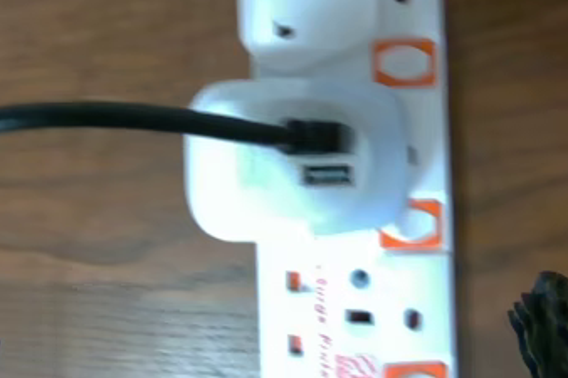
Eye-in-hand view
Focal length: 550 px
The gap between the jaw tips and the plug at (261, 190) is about 71 mm.
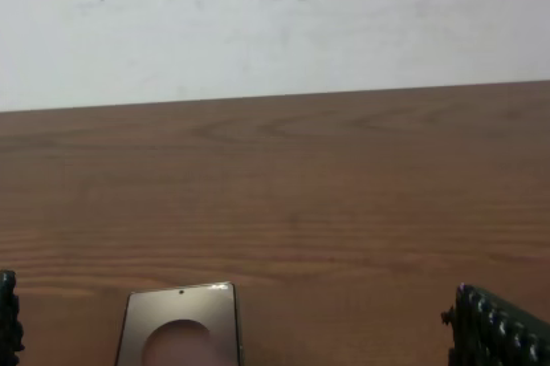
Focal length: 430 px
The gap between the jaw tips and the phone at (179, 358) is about 203 mm.
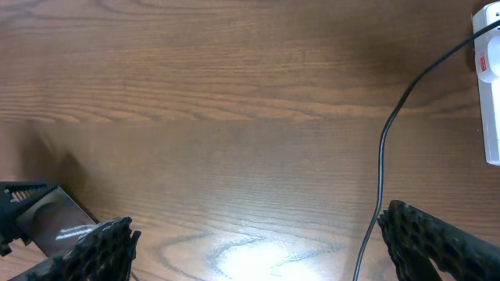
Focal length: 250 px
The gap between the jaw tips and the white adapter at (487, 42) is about 383 mm.
